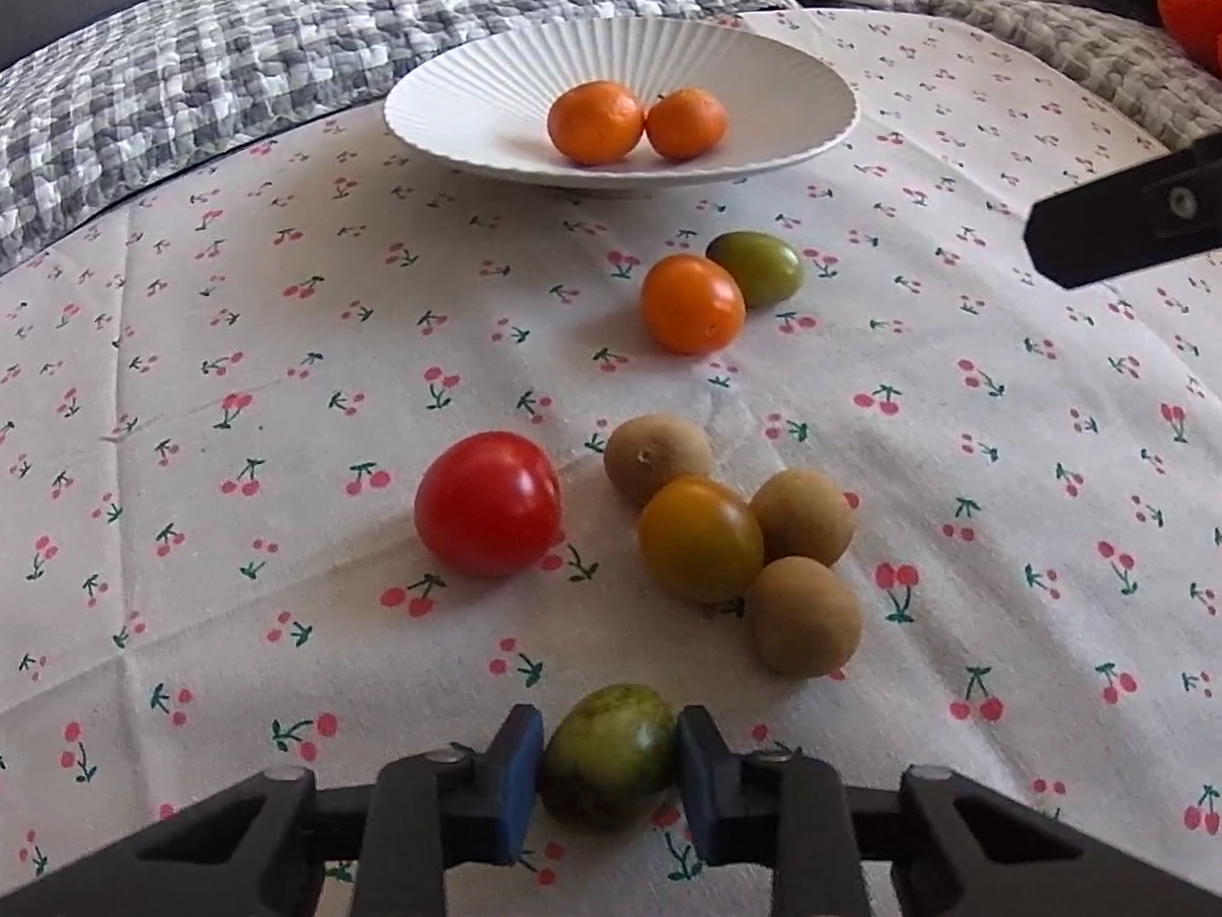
If the image centre were the origin and the x-axis pointed right, would the cherry-print cloth @ (134, 570)'s x value be positive or negative? Answer: negative
Does a tool sliding straight from the orange @ (694, 307) to the red tomato @ (485, 512) move toward the image's right edge? Answer: no
